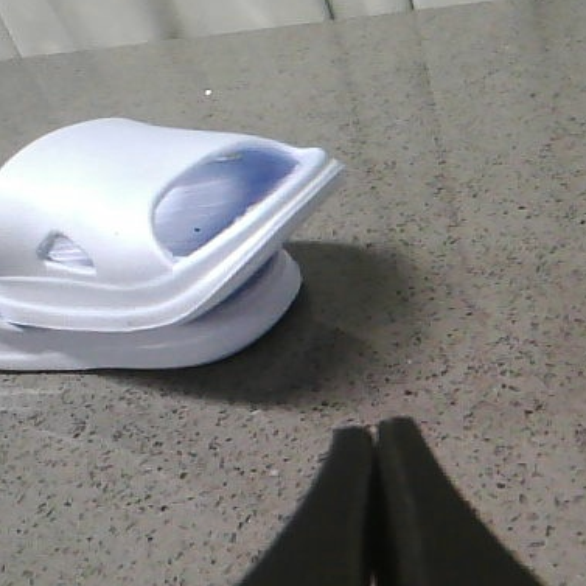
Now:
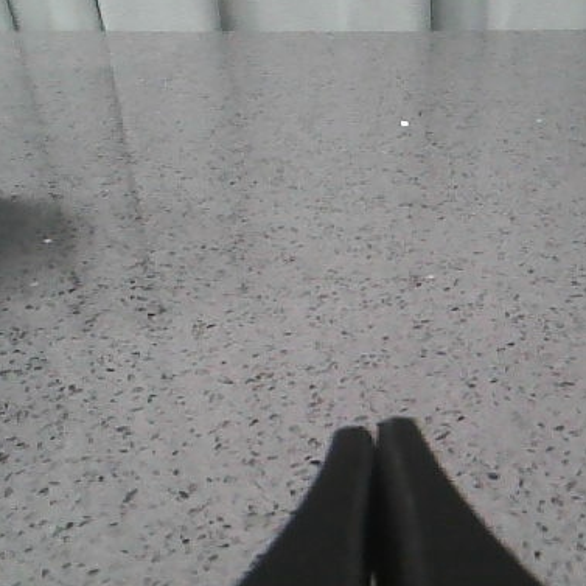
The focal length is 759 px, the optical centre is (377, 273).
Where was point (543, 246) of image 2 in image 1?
out of view
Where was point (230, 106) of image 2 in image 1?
[562, 106]
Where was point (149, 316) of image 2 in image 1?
[527, 415]
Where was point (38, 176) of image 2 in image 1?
[385, 217]
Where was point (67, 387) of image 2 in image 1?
hidden
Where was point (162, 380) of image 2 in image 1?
[556, 508]
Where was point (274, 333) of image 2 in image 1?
out of view
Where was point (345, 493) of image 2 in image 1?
on the gripper
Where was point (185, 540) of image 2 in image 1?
out of view
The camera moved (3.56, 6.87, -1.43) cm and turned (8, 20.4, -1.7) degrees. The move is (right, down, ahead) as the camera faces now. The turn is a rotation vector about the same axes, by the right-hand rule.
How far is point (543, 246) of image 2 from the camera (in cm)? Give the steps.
Same point in image 1: out of view, so can't triangulate
Estimated depth ≈ 29.6 cm
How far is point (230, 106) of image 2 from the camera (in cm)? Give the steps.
Same point in image 1: (562, 106)
Lens distortion: small
Without the rotation = (562, 106) rotated by (-8, -20.4, 1.7) degrees = (290, 219)
Shift in y = 219 - 106 = 113 px
Pixels from centre = 219 - 273 = -54 px
Depth = (focal length × move down - pixels from centre × move ahead) / shift = (759 × 6.87 - (-54) × (-1.43)) / 113 = (5214.33 - 77.22) / 113 = 5137.11 / 113 = 45.5 cm
